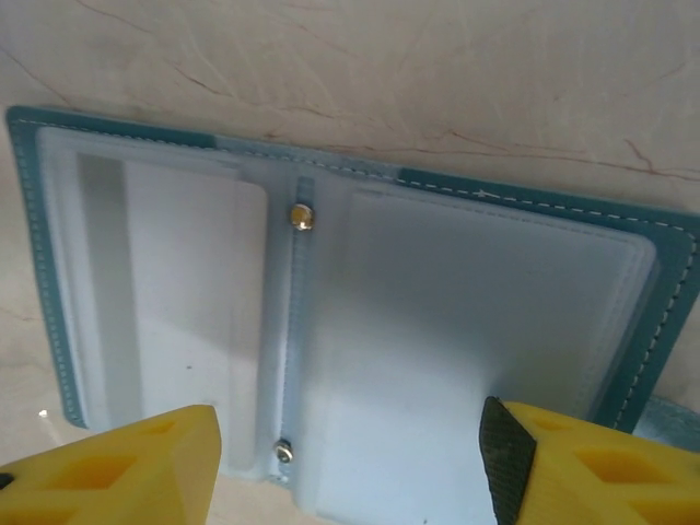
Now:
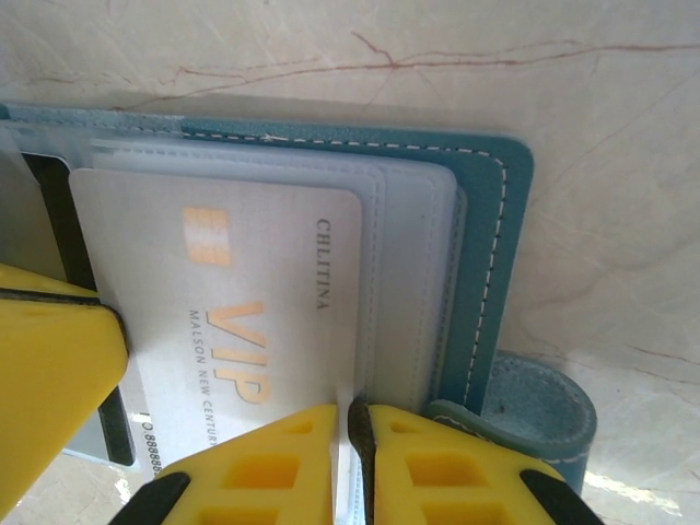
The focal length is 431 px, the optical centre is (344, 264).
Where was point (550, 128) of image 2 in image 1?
out of view
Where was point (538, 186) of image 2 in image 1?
out of view
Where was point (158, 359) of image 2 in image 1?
[339, 376]
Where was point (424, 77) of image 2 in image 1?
[675, 186]
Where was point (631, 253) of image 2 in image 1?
out of view
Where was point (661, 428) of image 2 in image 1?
out of view
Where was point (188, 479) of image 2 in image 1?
on the gripper
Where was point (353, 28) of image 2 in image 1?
[627, 136]
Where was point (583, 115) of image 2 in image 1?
out of view
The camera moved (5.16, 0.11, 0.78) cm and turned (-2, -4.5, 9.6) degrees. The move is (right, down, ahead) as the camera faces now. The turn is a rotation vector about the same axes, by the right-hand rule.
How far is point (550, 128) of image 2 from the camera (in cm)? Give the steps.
In image 1: out of view, so can't triangulate
Depth ≈ 6.4 cm
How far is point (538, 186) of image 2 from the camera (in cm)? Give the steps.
In image 1: out of view, so can't triangulate
Depth ≈ 6.8 cm
